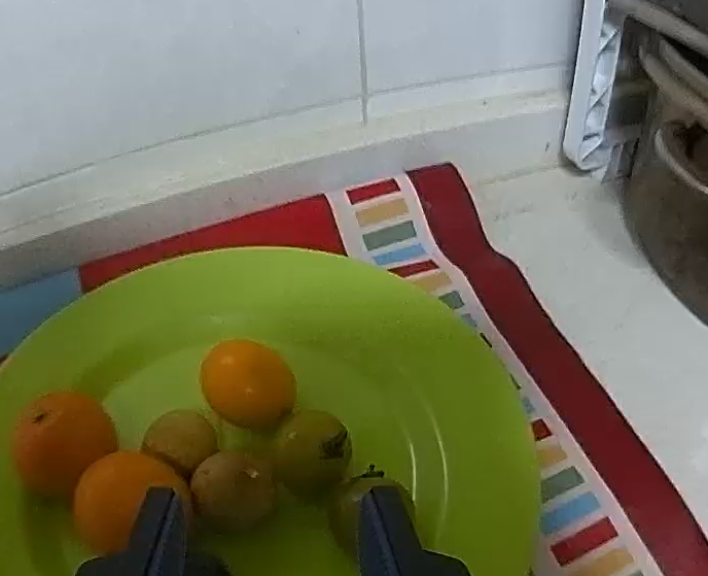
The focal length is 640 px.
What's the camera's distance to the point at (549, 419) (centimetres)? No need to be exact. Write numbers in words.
Twenty-four centimetres
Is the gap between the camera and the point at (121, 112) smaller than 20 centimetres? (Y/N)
N
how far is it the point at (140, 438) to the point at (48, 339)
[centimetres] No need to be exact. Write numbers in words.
Six centimetres
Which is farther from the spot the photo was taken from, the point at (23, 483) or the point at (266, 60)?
The point at (266, 60)
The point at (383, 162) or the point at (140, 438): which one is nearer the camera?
The point at (140, 438)
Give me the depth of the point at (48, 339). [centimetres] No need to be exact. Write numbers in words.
Twenty-five centimetres
